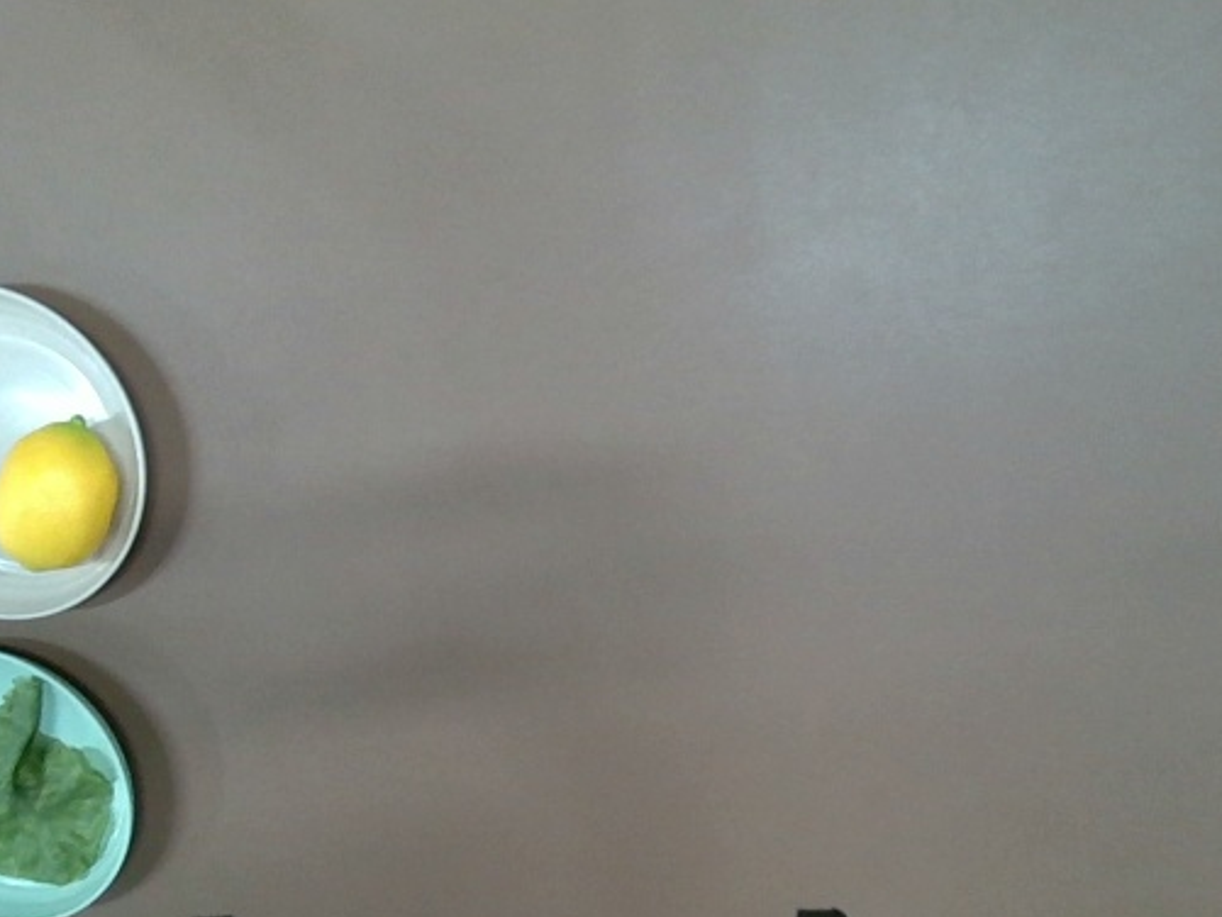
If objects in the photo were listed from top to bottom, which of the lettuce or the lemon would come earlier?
the lemon
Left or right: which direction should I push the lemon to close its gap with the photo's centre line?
right
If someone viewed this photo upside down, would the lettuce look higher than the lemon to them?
yes
